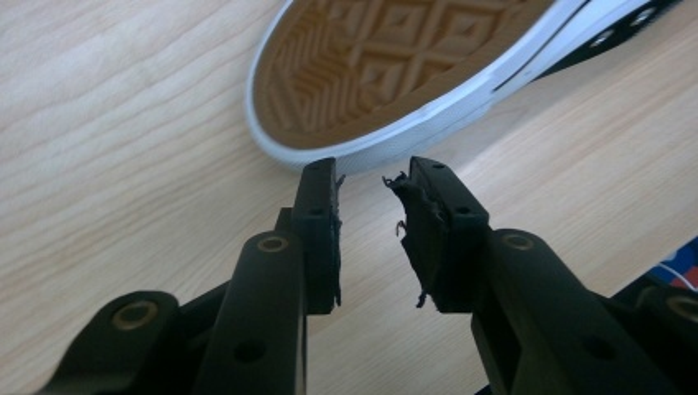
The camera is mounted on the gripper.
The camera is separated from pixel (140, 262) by 6.8 inches.
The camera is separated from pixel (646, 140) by 8.3 inches.
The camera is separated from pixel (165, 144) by 6.8 inches.
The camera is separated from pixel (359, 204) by 7.4 inches.
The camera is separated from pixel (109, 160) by 6.6 inches.
